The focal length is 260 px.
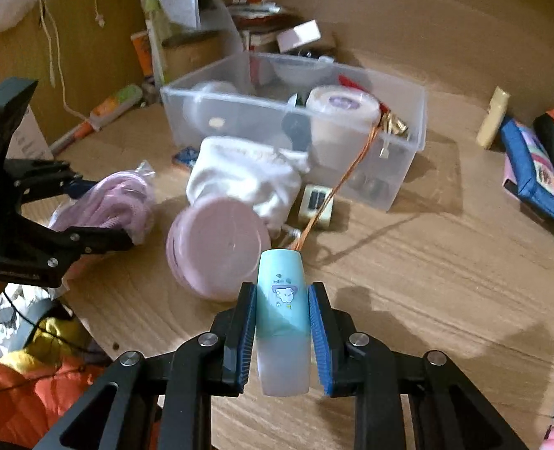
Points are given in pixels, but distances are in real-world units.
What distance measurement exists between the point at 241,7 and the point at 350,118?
31.7 cm

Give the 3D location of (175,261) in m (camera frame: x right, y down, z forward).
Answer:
(-0.055, 0.020, 0.131)

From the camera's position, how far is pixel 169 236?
0.138m

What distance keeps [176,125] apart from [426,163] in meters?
0.294

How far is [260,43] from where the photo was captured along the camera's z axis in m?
0.327

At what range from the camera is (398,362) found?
6.6 cm

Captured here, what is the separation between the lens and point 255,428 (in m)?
0.112

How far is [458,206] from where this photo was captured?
0.719ft

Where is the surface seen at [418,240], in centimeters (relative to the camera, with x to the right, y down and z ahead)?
(11.9, 1.3, 19.4)

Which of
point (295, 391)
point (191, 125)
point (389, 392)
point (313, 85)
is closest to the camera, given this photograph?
point (389, 392)

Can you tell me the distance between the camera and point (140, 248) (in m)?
0.196

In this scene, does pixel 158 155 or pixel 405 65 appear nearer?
pixel 158 155

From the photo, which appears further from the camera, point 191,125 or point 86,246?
point 191,125

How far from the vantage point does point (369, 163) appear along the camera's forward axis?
0.188 meters

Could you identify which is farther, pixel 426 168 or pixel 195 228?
pixel 426 168

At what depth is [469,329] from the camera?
0.459ft

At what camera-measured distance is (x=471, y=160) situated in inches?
10.75

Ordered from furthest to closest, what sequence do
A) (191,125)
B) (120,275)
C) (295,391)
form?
(191,125) → (120,275) → (295,391)

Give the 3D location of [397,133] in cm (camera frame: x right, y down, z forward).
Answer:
(11.8, -9.0, 22.3)

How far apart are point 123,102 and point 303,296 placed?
18.09 inches

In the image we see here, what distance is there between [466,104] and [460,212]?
0.244 meters

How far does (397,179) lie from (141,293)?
214 millimetres

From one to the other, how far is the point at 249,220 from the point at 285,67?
0.859ft
